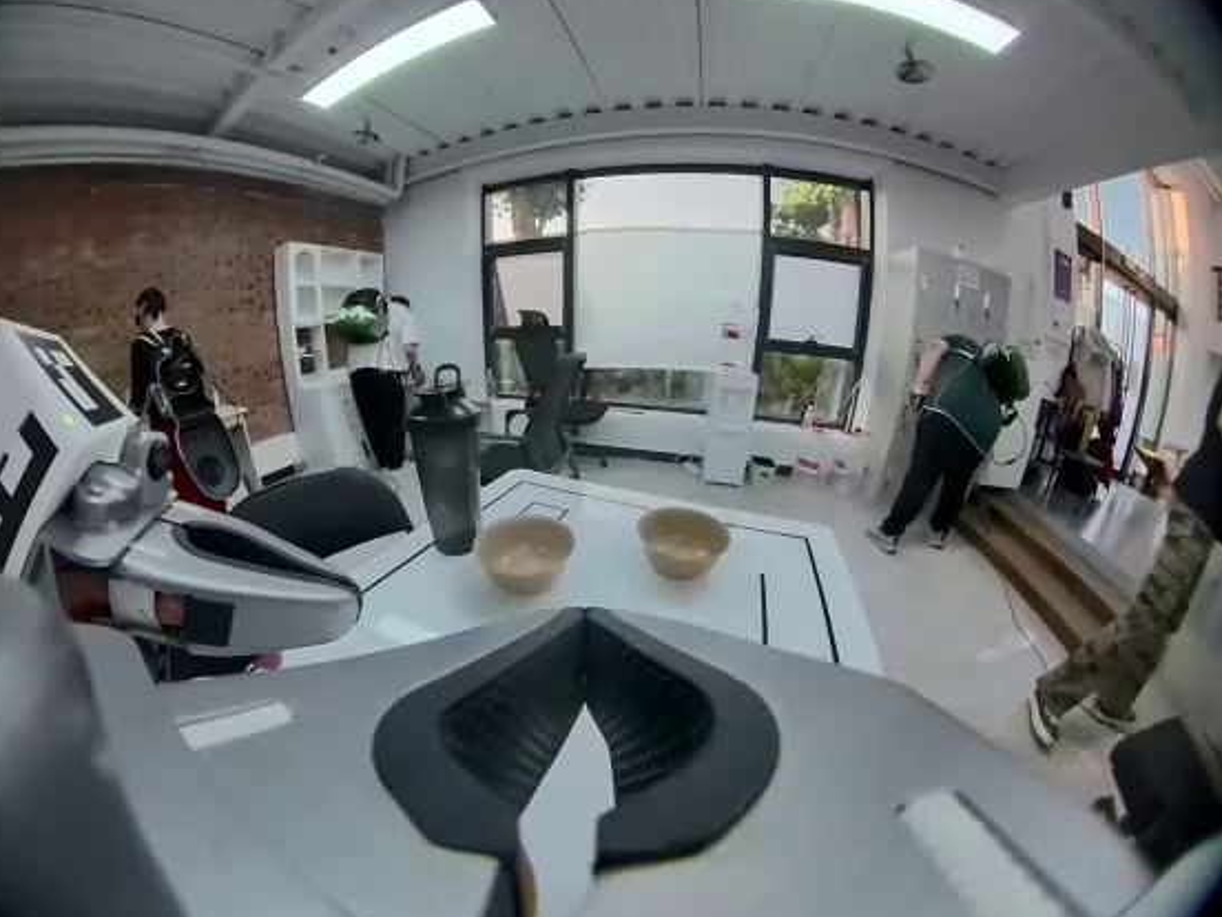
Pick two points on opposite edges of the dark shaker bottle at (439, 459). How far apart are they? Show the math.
Actual size ≈ 8.0 cm
Edges: (415, 459), (479, 459)
Size in pixels = 479 − 415 = 64 px
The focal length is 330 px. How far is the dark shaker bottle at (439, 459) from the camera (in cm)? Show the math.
Depth = focal length × actual size / size in pixels = 330 × 8.0 / 64 = 41.2 cm
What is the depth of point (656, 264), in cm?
273.8
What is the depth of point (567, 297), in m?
3.004
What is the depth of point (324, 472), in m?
0.669
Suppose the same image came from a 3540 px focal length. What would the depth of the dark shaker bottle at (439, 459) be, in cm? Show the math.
Depth = focal length × actual size / size in pixels = 3540 × 8.0 / 64 = 442.5 cm
